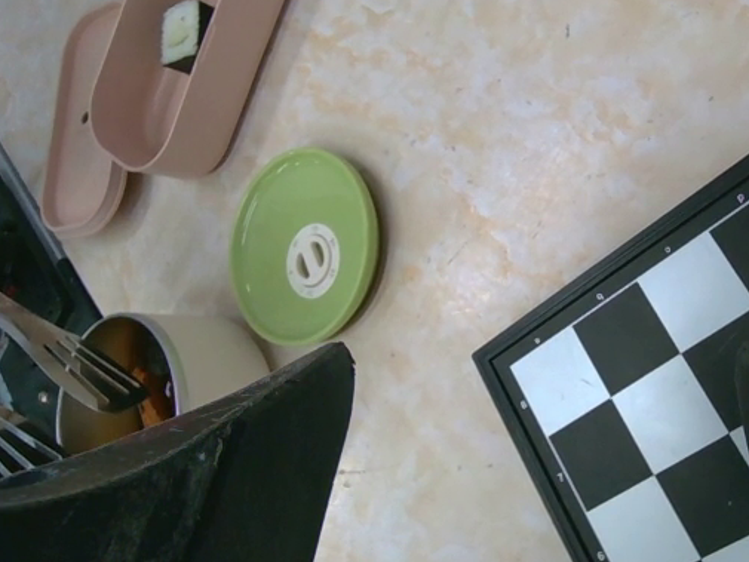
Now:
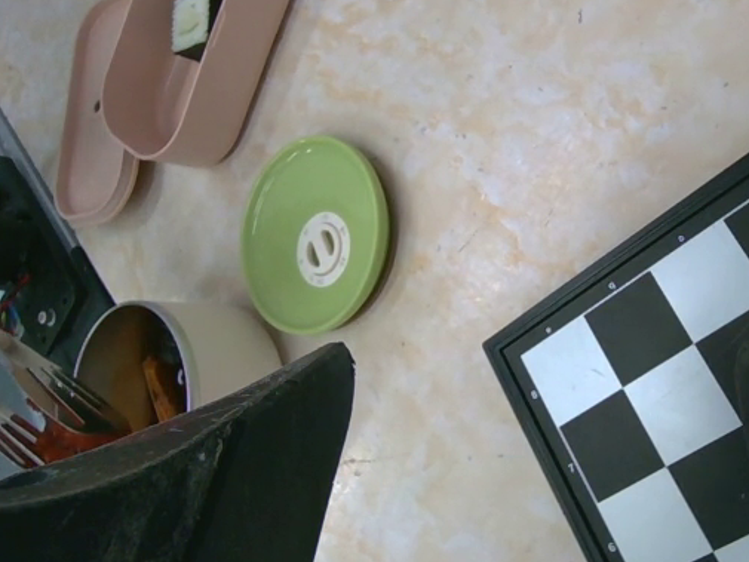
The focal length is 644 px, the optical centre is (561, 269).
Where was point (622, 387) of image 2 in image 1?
[610, 397]
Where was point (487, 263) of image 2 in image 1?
[476, 274]
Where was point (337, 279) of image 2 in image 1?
[327, 290]
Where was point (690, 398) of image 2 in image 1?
[677, 407]
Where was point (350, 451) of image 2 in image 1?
[343, 460]
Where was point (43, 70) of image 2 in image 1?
[30, 81]
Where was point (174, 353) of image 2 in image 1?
[162, 365]
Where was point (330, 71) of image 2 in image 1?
[319, 84]
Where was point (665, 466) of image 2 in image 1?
[653, 474]
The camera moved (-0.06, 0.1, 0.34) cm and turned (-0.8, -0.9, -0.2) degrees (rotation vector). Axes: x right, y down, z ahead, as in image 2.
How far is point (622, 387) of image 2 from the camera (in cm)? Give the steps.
Match in image 1: (610, 397)
Lens distortion: small
With the camera's turn undone = (610, 397) rotated by (0.8, 0.9, 0.2) degrees = (620, 388)
Parallax in x = 620 - 622 = -2 px, too small to triangulate
Depth ≈ 26.7 cm
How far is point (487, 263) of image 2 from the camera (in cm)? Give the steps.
Match in image 1: (476, 274)
Lens distortion: small
With the camera's turn undone = (476, 274) rotated by (0.8, 0.9, 0.2) degrees = (486, 265)
Parallax in y = 265 - 263 = 2 px, too small to triangulate
Depth ≈ 32.7 cm
